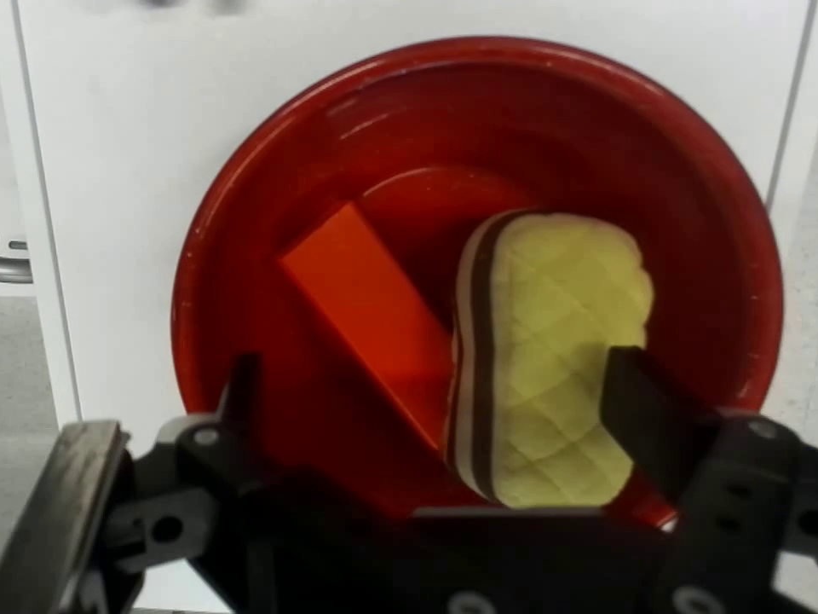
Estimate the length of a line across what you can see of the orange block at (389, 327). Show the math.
Actual span ≈ 2.8 cm
Endpoints: (354, 357), (422, 301)
Span in the image = √((422 - 354)² + (357 - 301)²) = 88 px
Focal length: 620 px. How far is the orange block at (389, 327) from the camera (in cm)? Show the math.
Depth = focal length · actual span / span in the image = 620 · 2.8 / 88 = 19.7 cm
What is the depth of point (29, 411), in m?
1.24
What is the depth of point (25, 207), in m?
0.22
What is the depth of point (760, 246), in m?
0.16
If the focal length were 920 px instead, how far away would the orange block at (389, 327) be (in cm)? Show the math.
Depth = focal length · actual span / span in the image = 920 · 2.8 / 88 = 29.3 cm
